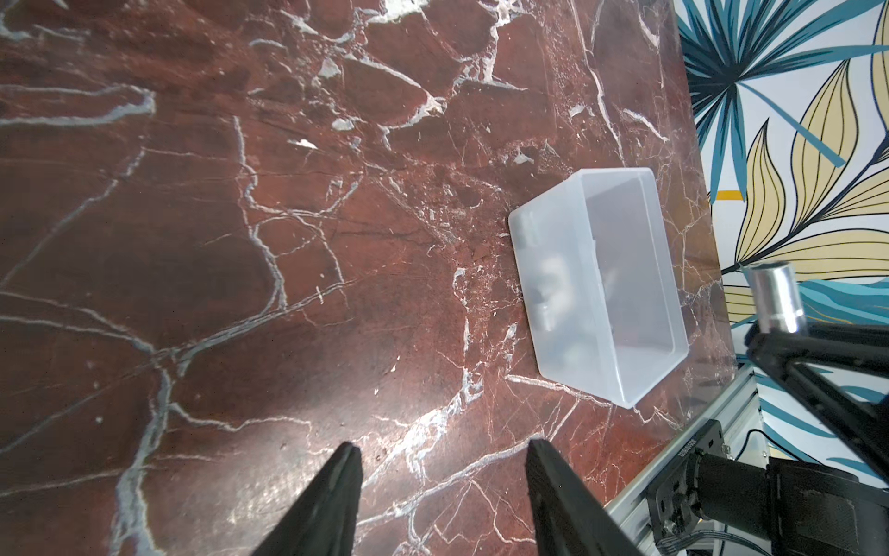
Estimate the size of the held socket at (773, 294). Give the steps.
True span ~ 3.4 cm
Opposite edges: (766, 263), (783, 331)
Span in the image = sqrt((783 - 766)**2 + (331 - 263)**2) = 70 px
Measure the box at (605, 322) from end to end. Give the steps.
True span ~ 14.0 cm
Opposite edges: (575, 172), (623, 407)
Span in the image = sqrt((623 - 575)**2 + (407 - 172)**2) = 240 px
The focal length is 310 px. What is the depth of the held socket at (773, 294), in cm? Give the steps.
Depth = focal length * true span / span in the image = 310 * 3.4 / 70 = 15.1 cm
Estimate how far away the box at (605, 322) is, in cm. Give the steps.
Depth = focal length * true span / span in the image = 310 * 14.0 / 240 = 18.1 cm
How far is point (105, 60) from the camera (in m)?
0.133
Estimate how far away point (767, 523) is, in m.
0.299
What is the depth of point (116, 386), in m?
0.124
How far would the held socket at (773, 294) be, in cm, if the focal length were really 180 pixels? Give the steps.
Depth = focal length * true span / span in the image = 180 * 3.4 / 70 = 8.7 cm
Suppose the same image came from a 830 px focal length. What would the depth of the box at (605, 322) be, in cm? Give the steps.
Depth = focal length * true span / span in the image = 830 * 14.0 / 240 = 48.4 cm
